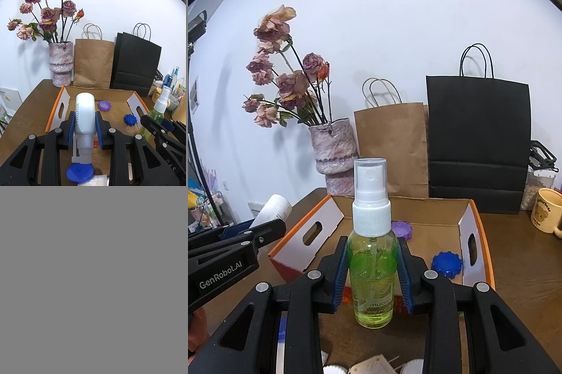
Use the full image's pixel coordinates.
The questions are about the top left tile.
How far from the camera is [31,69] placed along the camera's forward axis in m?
0.495

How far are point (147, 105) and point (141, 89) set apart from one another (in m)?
0.102

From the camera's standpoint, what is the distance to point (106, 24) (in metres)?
0.365

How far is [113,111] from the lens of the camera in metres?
0.358

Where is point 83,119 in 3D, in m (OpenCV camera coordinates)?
(-0.012, 0.032, 0.104)

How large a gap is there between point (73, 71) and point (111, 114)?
0.329 meters

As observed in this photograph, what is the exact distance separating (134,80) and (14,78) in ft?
2.952

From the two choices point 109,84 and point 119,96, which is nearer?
point 119,96

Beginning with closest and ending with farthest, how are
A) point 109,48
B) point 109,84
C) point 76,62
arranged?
point 109,48, point 76,62, point 109,84

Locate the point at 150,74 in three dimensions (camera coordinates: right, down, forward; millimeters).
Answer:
(331, -99, 416)

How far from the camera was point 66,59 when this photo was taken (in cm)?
37.2

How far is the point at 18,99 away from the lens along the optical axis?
637 mm

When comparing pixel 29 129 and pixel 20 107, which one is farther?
pixel 20 107

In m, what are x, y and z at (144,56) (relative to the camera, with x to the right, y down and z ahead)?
(0.266, -0.181, 0.367)

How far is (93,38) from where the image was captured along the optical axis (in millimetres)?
417

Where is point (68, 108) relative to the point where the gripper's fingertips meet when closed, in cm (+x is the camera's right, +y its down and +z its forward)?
(-8.7, 3.2, 20.5)

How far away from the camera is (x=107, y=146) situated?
0.066m

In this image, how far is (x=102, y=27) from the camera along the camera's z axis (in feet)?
1.238

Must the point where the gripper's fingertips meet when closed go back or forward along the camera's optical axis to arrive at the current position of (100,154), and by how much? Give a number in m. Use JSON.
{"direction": "forward", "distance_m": 0.077}

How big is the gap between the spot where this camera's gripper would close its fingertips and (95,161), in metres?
0.166

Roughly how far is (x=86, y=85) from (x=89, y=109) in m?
0.381

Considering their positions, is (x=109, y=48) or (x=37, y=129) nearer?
(x=37, y=129)

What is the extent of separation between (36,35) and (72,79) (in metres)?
0.342

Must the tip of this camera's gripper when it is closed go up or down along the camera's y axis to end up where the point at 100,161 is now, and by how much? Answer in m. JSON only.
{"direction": "down", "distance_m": 0.156}

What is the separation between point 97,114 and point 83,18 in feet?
1.597

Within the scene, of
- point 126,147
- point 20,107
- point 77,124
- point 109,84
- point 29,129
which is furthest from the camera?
point 109,84

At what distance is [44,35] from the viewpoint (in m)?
0.293
